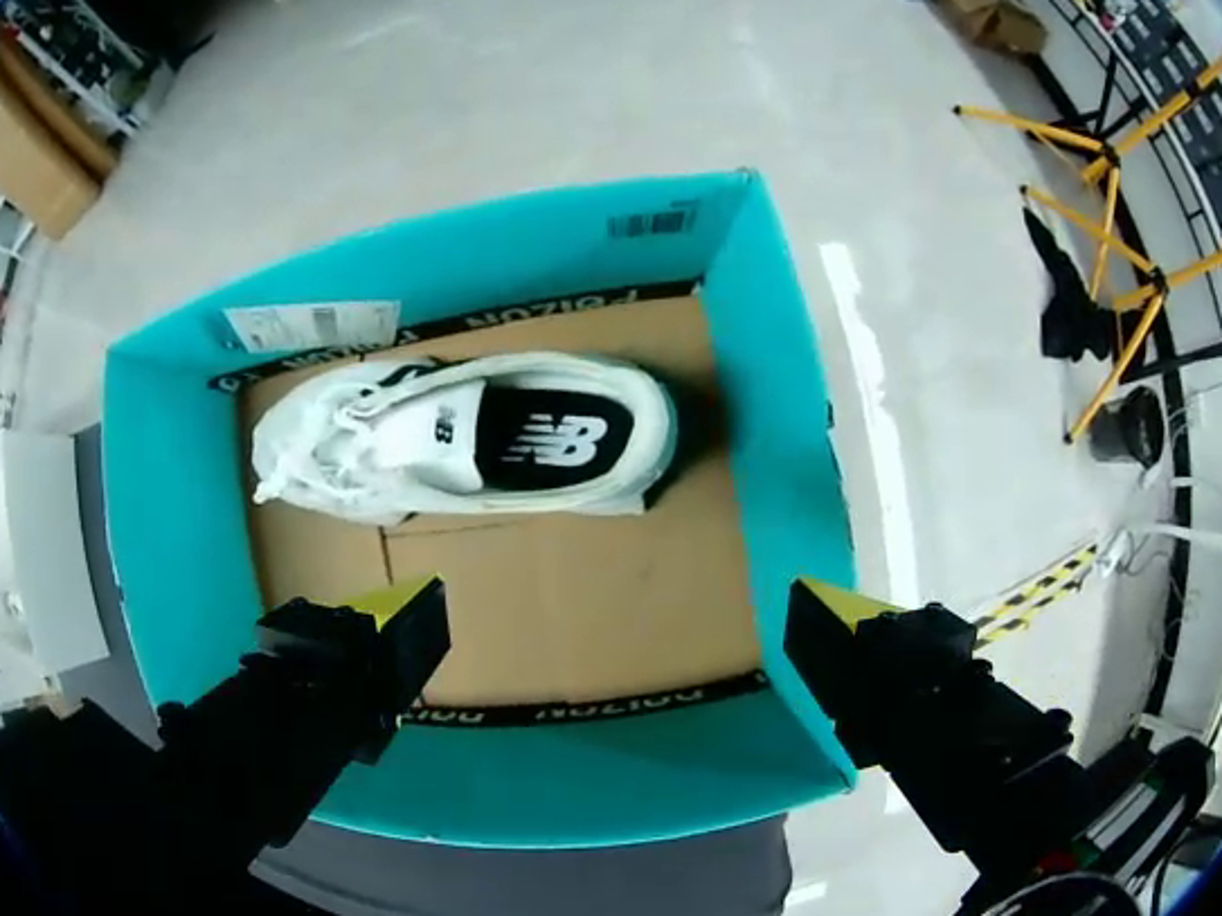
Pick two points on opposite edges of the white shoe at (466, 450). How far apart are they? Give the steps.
Actual span ≈ 7.4 cm
Edges: (462, 364), (469, 514)
Span in the image = √((469 − 462)² + (514 − 364)²) = 150 px
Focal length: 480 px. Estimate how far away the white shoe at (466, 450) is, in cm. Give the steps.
Depth = focal length × actual span / span in the image = 480 × 7.4 / 150 = 23.7 cm
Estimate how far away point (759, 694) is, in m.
0.26
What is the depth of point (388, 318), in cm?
26.3
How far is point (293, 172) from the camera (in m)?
1.19
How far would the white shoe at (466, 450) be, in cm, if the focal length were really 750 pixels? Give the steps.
Depth = focal length × actual span / span in the image = 750 × 7.4 / 150 = 37.0 cm
